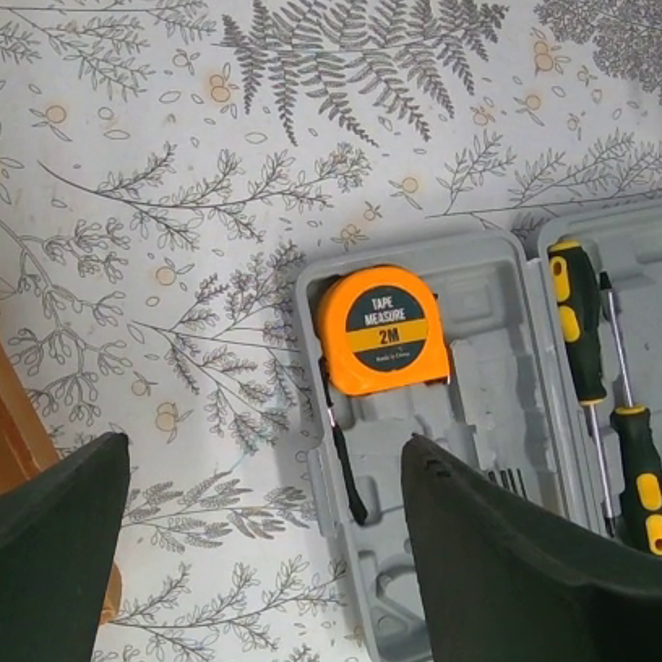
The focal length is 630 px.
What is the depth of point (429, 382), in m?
0.31
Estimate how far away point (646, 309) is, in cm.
33.6
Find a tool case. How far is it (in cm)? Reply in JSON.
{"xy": [507, 412], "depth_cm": 32.9}
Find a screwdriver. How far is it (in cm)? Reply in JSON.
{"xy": [648, 498], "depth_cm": 32.5}
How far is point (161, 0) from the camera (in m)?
0.30
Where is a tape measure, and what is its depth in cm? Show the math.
Position in the image: (380, 335)
Opposite edges: (368, 270), (392, 388)
Apparent size = √((392 − 368)² + (388 − 270)²) = 120 px
Actual size ≈ 5.6 cm
Distance = focal length × actual size / apparent size = 630 × 5.6 / 120 = 29.4 cm
